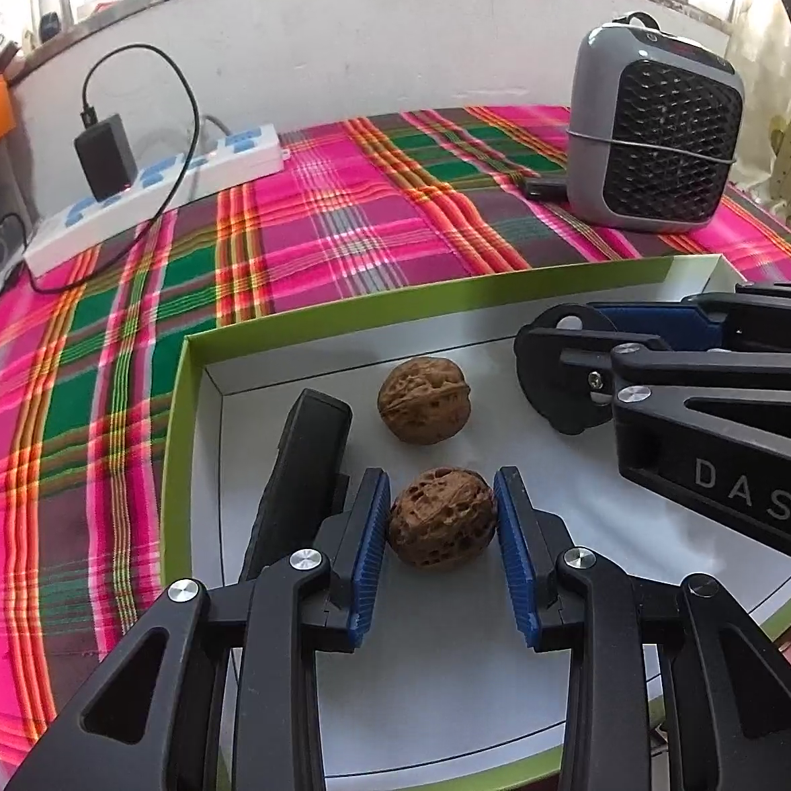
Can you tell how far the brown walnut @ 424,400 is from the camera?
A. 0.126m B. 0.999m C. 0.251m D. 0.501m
A.
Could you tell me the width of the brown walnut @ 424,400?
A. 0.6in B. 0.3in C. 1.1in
C.
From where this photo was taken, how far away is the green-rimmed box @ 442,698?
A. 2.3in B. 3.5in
B.
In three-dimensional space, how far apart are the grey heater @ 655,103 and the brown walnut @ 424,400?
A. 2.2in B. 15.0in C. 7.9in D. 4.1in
C.
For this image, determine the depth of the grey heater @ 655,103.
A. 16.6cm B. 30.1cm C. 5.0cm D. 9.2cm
A.
